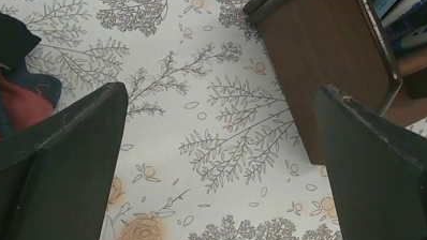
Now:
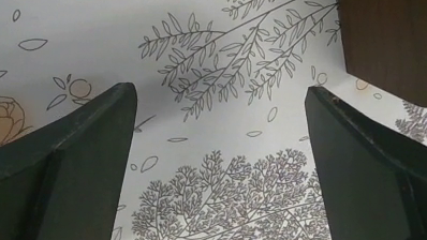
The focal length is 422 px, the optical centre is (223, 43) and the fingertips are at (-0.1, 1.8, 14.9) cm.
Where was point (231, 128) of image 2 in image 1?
[238, 200]
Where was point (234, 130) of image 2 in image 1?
[240, 201]
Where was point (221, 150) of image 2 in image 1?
[233, 215]
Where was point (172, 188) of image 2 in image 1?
[203, 239]
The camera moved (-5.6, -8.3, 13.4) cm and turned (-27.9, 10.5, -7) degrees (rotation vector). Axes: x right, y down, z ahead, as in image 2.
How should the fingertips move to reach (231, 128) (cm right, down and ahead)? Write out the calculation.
Same point in image 1: (238, 200)
Lens distortion: small
With the camera's turn undone = (238, 200) rotated by (27.9, -10.5, 7) degrees = (154, -16)
Shift in y = -16 - 128 = -144 px
Pixels from centre = -16 - 43 = -59 px
Depth = (focal length · move down - pixels from centre · move ahead) / shift = (422 · (-8.3) - (-59) · 13.4) / (-144) = (-3502.6 - (-790.6)) / (-144) = -2712 / (-144) = 18.8 cm
Right of the camera = (x - centre x) · depth / focal length = (231 - 223) · 18.8 / 422 = 0.4 cm
Down from the camera = (y - centre y) · depth / focal length = (128 - 43) · 18.8 / 422 = 3.8 cm
Offset = (right, down, depth) - fingertips = (0.4, 3.8, 18.8) - (-0.1, 1.8, 14.9) = (0.5, 2.0, 3.9) cm
Between the fingers? no
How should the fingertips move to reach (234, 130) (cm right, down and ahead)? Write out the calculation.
Same point in image 1: (240, 201)
Lens distortion: small
With the camera's turn undone = (240, 201) rotated by (27.9, -10.5, 7) degrees = (156, -15)
Shift in y = -15 - 130 = -145 px
Pixels from centre = -15 - 43 = -58 px
Depth = (focal length · move down - pixels from centre · move ahead) / shift = (422 · (-8.3) - (-58) · 13.4) / (-145) = (-3502.6 - (-777.2)) / (-145) = -2725.4 / (-145) = 18.8 cm
Right of the camera = (x - centre x) · depth / focal length = (234 - 223) · 18.8 / 422 = 0.5 cm
Down from the camera = (y - centre y) · depth / focal length = (130 - 43) · 18.8 / 422 = 3.9 cm
Offset = (right, down, depth) - fingertips = (0.5, 3.9, 18.8) - (-0.1, 1.8, 14.9) = (0.6, 2.1, 3.9) cm
Between the fingers? no
